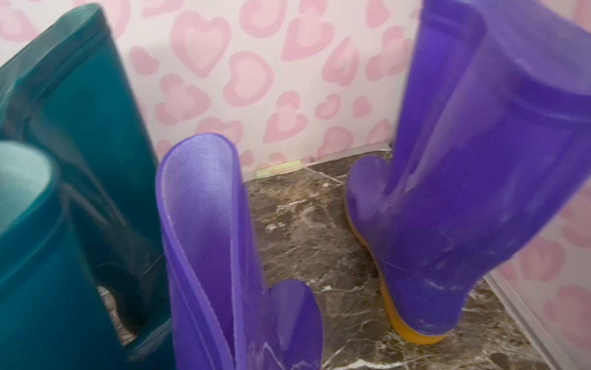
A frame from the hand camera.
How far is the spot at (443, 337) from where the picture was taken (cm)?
38.1 centimeters

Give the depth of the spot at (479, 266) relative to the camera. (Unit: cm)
28.4 centimeters

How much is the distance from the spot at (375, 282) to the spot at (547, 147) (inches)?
10.1 inches

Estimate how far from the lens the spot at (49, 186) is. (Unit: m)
0.108 meters

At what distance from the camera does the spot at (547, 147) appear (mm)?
208 millimeters

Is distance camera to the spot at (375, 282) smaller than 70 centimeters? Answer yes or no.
Yes

